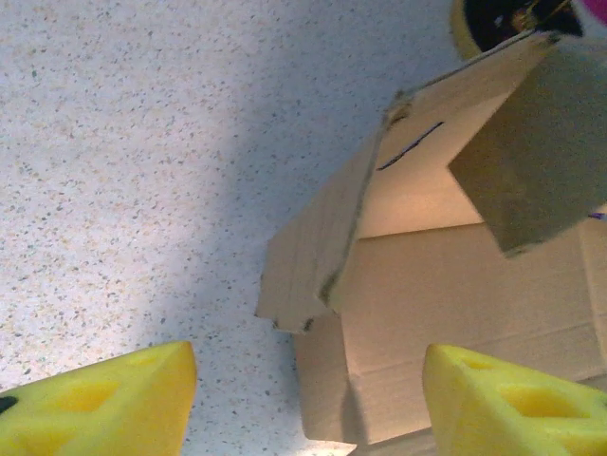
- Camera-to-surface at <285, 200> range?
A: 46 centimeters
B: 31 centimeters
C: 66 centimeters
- B
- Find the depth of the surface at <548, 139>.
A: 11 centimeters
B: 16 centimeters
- A
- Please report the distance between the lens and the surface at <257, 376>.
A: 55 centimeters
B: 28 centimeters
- B
